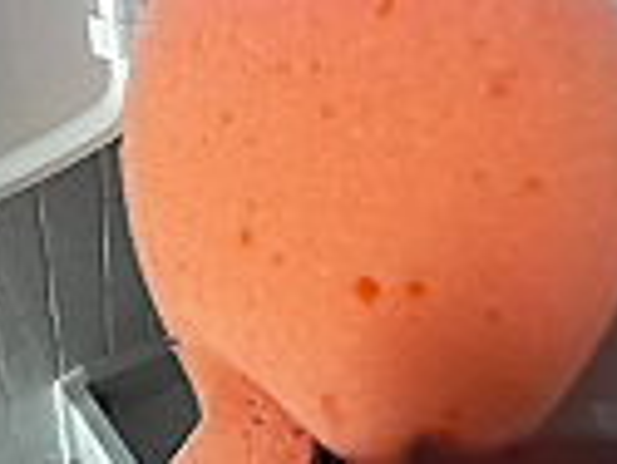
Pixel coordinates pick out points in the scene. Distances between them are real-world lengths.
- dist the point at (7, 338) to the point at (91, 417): 7in
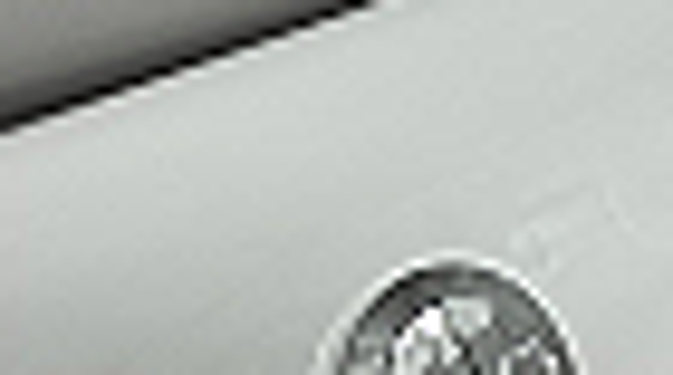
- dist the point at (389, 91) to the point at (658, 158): 4in
